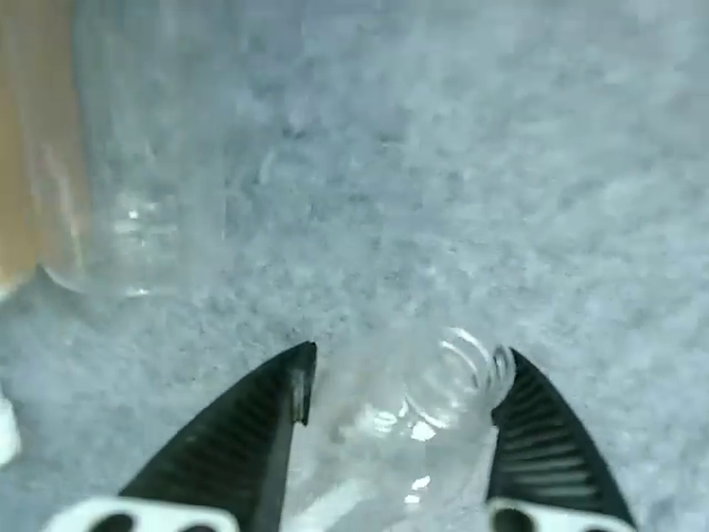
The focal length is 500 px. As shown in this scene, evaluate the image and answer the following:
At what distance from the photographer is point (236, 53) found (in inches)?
5.06

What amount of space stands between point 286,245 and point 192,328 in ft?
0.144

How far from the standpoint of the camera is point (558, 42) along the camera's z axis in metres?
0.125

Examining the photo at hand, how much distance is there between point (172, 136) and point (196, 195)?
0.056ft

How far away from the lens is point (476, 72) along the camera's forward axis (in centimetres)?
12.9

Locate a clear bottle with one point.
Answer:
[442, 388]

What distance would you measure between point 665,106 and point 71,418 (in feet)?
0.699

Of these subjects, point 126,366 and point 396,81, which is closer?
point 396,81

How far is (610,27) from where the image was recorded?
0.124m

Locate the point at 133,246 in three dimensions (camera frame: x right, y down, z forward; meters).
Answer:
(-0.070, -0.006, 0.152)

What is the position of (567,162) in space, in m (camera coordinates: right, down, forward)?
(0.055, -0.029, 0.138)

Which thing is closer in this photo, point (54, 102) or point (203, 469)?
point (203, 469)

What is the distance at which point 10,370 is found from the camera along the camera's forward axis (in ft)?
0.563

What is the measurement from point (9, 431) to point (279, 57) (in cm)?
15.4

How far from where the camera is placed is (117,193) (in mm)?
145

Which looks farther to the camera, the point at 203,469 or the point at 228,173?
the point at 228,173

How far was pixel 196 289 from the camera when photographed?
15.7cm

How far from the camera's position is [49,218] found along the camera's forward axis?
0.148m
